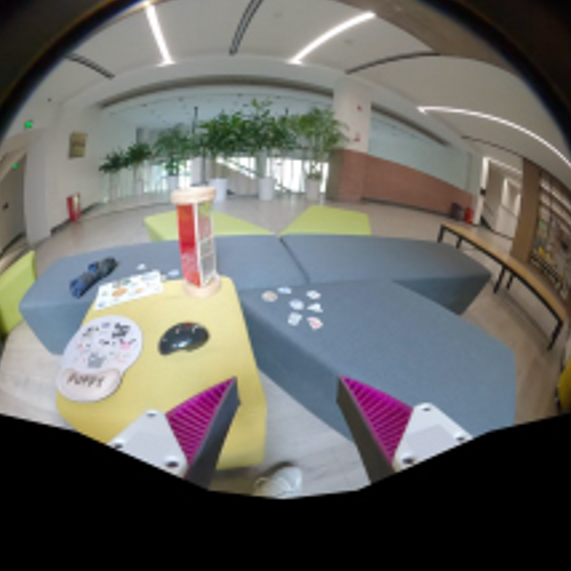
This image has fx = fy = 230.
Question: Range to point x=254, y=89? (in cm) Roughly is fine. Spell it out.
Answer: four hundred sixty-seven centimetres

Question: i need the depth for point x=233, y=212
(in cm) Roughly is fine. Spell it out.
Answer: three hundred ten centimetres

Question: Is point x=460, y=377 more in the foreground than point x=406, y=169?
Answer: yep

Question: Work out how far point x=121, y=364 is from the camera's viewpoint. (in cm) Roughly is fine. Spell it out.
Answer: thirty-three centimetres

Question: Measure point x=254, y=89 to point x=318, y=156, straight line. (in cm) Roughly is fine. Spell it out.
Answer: three hundred thirty-two centimetres

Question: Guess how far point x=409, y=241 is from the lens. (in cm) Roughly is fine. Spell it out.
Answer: one hundred twenty-six centimetres

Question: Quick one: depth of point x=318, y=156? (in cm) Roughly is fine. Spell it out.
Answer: four hundred seven centimetres

